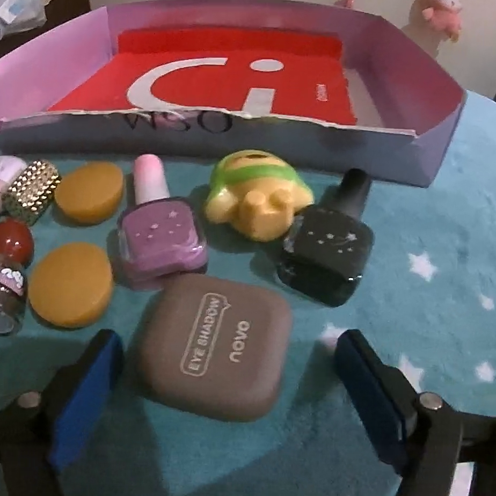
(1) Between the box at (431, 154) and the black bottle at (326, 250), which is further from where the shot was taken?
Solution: the box
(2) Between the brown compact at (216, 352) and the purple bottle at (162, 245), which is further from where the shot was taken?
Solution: the purple bottle
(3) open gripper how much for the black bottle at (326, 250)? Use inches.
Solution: about 1.3 in
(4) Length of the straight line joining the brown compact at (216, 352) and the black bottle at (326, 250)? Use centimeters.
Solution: about 5.7 cm
